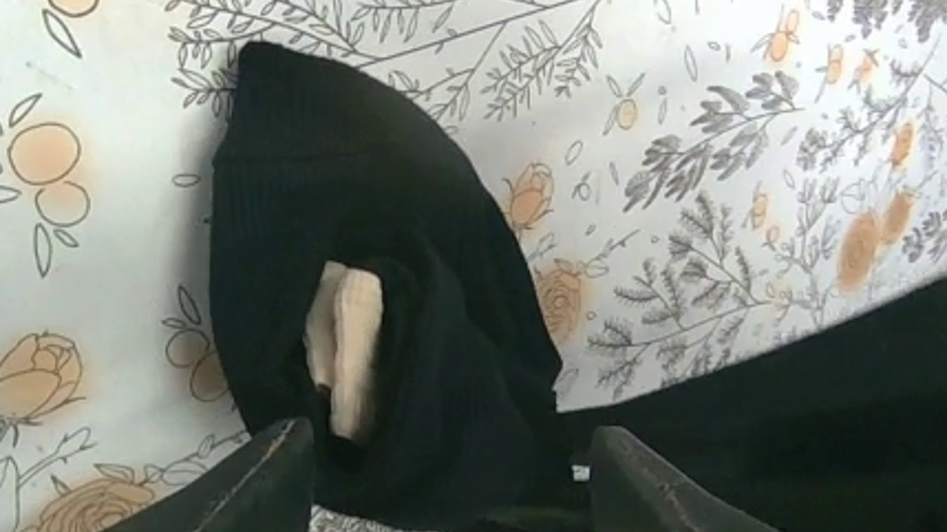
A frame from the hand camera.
Does the TCP fall short of the black fabric near <334, 168> after 8 cm along its heading? True or false?
Answer: False.
For alignment with the black fabric near <334, 168>, would you move the gripper left or right? Use a full sentence.
Answer: Relative to the gripper, the black fabric near <334, 168> is on the left.
